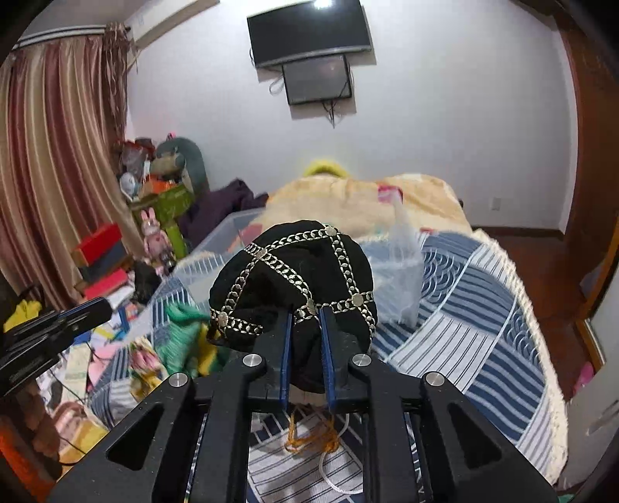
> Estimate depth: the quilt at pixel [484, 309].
0.177m
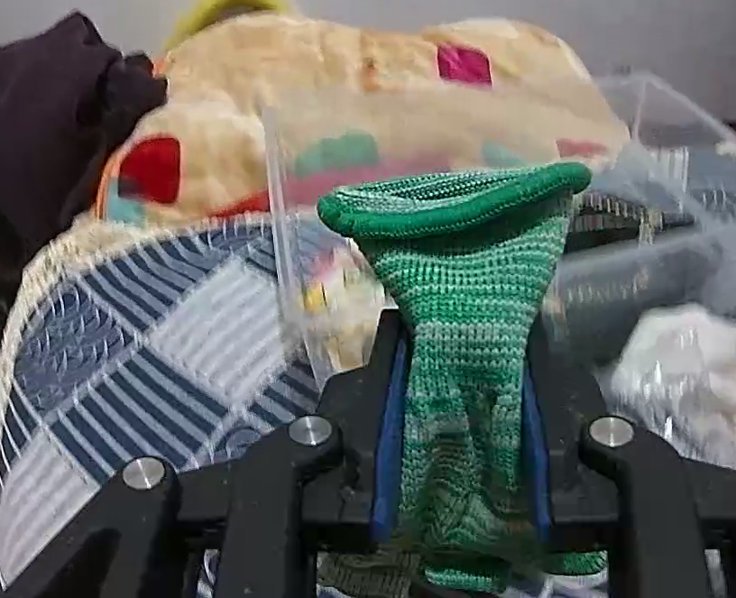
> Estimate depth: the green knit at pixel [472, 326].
0.098m
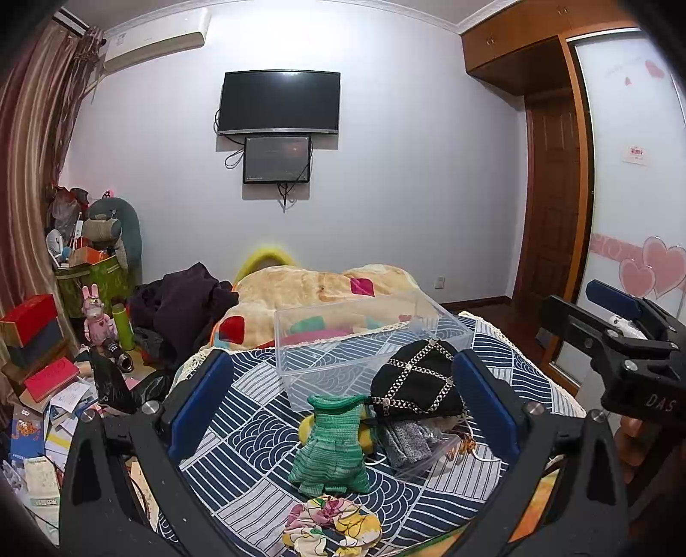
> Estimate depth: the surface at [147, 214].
1.320m
